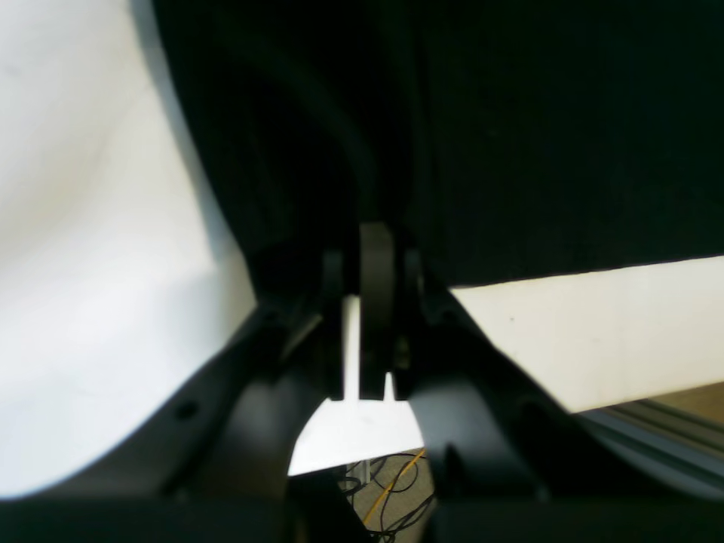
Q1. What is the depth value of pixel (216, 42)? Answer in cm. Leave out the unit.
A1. 10.1

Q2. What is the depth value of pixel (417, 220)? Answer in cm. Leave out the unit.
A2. 12.3

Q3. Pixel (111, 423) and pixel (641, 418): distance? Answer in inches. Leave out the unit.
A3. 13.6

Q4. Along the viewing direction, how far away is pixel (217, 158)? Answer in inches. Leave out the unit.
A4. 4.0

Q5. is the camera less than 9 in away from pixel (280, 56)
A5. yes

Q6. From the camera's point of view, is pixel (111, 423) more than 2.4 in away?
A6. yes

